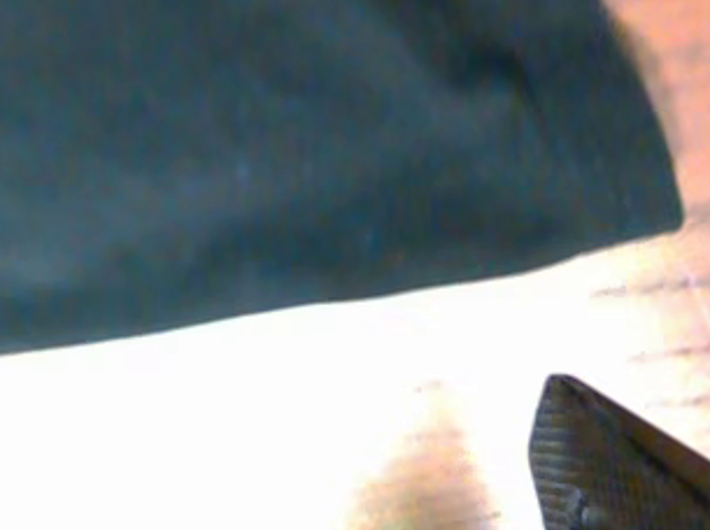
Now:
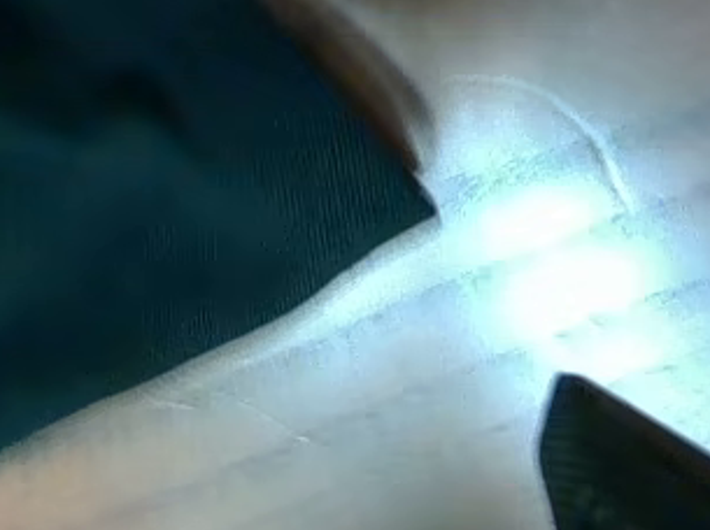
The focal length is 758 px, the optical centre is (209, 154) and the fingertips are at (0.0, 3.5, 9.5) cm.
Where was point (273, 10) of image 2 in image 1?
[615, 39]
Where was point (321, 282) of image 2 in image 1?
[572, 252]
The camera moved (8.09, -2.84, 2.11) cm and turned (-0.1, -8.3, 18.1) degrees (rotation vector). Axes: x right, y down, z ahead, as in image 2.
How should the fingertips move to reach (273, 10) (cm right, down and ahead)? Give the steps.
In image 1: (615, 39)
Lens distortion: small
With the camera's turn undone = (615, 39) rotated by (0.1, 8.3, -18.1) degrees = (704, -122)
Disparity in x = 704 − 273 = 431 px
Pixels from centre = 704 − 209 = 495 px
Depth = (focal length × move right − pixels from centre × move ahead) / disparity = (758 × 8.09 − 495 × 2.11) / 431 = (6132.22 − 1044.45) / 431 = 5087.77 / 431 = 11.8 cm
Right of the camera = (x − centre x) × depth / focal length = (273 − 209) × 11.8 / 758 = 1.0 cm
Down from the camera = (y − centre y) × depth / focal length = (10 − 154) × 11.8 / 758 = -2.2 cm
Offset = (right, down, depth) − fingertips = (1.0, -2.2, 11.8) − (0.0, 3.5, 9.5) = (1.0, -5.7, 2.3) cm
Between the fingers? no
